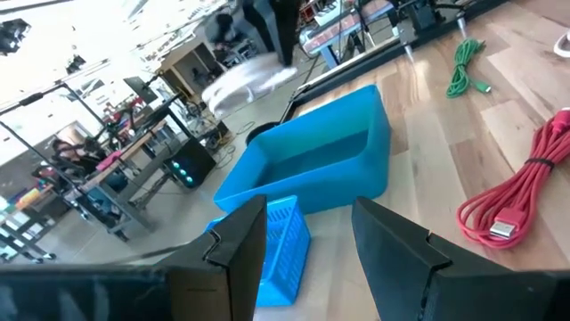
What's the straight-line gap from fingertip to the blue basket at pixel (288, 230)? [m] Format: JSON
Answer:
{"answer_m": 0.197}
